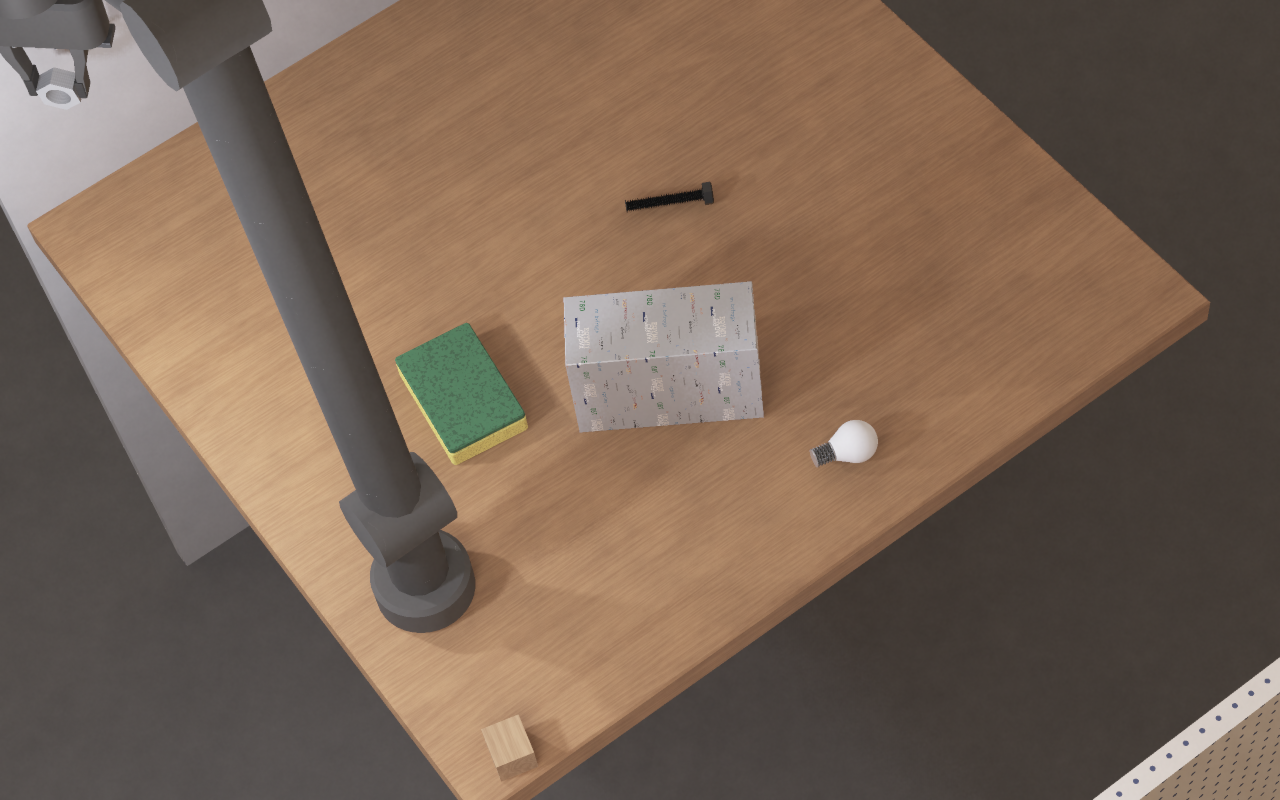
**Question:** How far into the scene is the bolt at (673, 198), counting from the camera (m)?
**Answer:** Around 2.22 m

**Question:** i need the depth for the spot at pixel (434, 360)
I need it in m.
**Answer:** Around 2.14 m

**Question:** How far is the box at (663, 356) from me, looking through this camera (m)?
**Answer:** Around 2.02 m

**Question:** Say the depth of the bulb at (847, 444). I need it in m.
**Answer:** Around 2.05 m

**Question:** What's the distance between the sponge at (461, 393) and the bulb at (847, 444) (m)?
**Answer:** Around 0.33 m

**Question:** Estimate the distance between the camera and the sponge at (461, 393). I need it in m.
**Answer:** Around 2.12 m

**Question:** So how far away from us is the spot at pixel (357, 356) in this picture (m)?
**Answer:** Around 1.77 m

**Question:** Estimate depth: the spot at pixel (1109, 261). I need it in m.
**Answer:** Around 2.16 m

